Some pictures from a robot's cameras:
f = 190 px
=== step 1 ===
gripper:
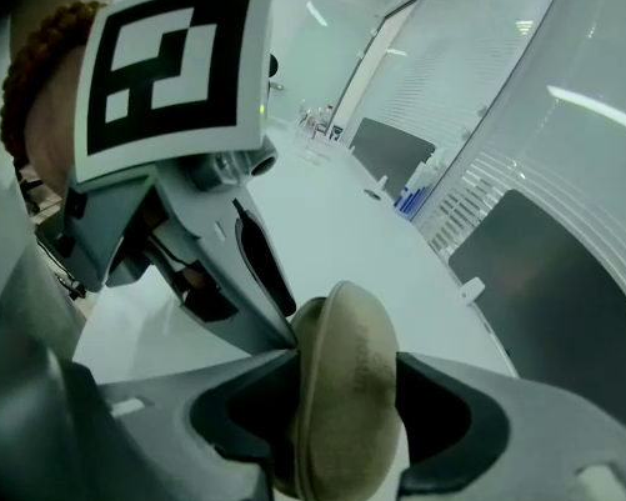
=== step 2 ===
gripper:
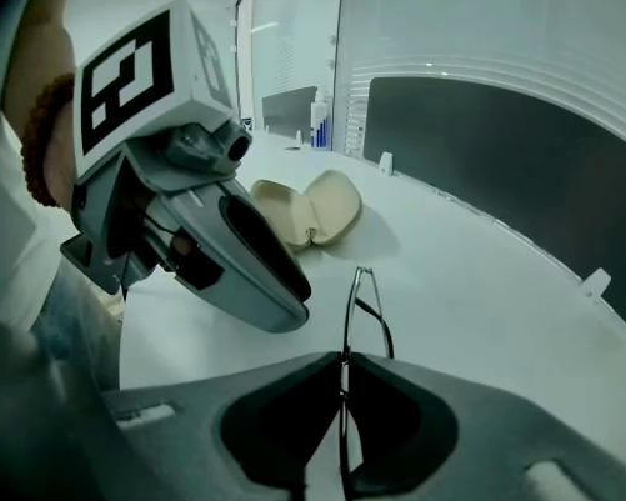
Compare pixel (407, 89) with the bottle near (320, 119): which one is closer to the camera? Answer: pixel (407, 89)
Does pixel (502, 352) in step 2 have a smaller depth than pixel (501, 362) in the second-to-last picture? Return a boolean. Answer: true
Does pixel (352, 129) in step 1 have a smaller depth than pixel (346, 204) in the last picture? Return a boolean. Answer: false
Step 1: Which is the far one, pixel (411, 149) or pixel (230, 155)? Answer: pixel (411, 149)
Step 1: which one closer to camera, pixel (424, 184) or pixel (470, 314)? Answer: pixel (470, 314)
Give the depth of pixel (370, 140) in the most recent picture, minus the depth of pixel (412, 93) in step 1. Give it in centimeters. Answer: -18.4cm
